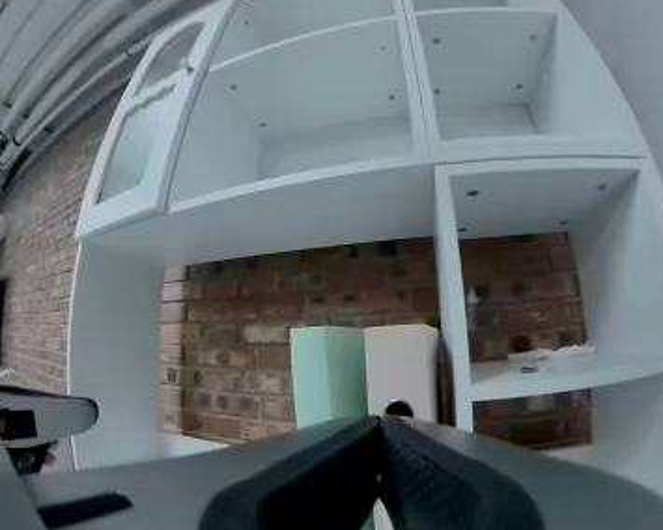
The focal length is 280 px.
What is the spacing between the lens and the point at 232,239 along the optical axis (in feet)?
1.79

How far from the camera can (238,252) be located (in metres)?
0.62

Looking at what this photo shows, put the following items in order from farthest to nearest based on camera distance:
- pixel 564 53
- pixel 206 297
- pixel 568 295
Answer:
pixel 206 297 > pixel 568 295 > pixel 564 53

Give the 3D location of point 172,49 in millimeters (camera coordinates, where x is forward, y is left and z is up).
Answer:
(598, 420, 545)

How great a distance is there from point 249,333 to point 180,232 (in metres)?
0.29

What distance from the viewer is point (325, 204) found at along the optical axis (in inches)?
16.09

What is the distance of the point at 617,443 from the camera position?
24.2 cm

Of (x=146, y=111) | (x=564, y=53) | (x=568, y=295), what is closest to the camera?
(x=564, y=53)

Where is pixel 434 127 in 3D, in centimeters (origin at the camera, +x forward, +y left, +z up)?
(31.3, -12.1, 17.1)

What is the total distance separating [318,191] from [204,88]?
0.38 meters

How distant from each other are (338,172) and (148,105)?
20.62 inches

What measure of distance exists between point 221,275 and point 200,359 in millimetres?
228

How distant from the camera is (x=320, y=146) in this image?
0.66 meters

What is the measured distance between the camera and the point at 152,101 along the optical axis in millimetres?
541

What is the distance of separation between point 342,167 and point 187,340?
65.6 cm

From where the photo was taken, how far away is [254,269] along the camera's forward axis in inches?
27.96

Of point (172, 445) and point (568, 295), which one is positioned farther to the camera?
point (172, 445)

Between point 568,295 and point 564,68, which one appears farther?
point 568,295

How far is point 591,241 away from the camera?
13.58 inches

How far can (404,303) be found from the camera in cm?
56.4

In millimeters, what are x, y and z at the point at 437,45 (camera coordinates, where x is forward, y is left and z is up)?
(428, -181, 412)

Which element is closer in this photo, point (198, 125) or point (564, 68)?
point (564, 68)

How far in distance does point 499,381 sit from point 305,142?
25.69 inches
